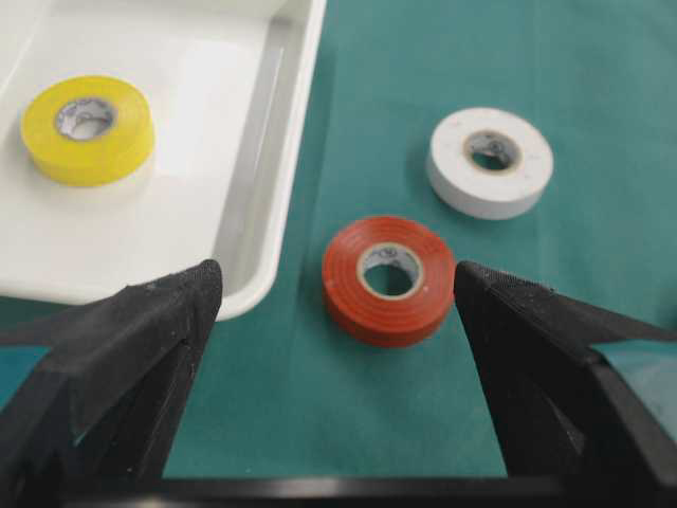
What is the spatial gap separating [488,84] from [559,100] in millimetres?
51

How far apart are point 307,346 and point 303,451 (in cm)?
5.5

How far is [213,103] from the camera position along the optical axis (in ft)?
1.457

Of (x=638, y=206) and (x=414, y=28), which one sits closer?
(x=638, y=206)

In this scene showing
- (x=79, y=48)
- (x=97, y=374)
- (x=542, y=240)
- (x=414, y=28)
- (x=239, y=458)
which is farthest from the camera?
(x=414, y=28)

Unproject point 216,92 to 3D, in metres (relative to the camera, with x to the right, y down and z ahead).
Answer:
(-0.075, -0.104, 0.449)

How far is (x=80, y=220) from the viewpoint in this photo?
0.387m

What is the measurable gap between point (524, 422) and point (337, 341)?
0.232 meters

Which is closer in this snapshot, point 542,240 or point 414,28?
point 542,240

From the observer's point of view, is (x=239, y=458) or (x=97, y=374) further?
(x=239, y=458)

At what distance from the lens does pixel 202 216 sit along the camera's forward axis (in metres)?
0.394

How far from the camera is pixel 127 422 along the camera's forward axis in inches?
5.12

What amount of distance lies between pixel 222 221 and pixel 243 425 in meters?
0.122

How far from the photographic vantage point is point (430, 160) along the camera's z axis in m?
0.417

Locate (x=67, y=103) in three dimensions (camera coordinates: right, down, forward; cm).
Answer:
(-15.9, -8.8, 40.8)

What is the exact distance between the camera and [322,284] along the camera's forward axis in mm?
376

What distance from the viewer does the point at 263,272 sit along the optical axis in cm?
32.7

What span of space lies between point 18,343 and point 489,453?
276 mm

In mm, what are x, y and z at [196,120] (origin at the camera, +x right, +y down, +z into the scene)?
(-85, -83, 434)

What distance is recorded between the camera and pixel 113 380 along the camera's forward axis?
10.2cm

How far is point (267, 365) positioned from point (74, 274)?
11.9 cm

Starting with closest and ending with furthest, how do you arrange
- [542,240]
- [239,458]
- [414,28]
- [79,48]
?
[239,458] < [542,240] < [79,48] < [414,28]

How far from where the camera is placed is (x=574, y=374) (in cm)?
10.0
